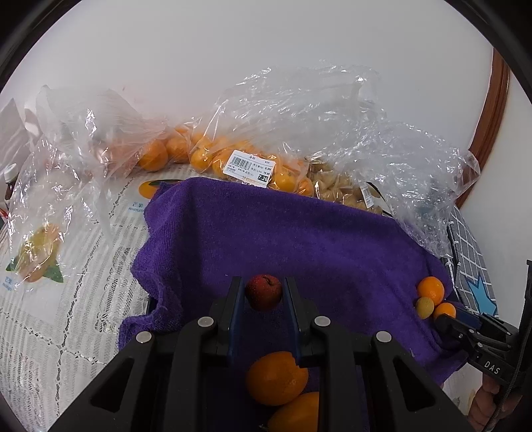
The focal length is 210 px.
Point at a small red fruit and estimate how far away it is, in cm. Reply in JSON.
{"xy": [263, 291], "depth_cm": 11.3}
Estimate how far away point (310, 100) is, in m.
0.246
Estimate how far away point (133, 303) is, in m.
0.116
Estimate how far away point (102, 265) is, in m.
0.125
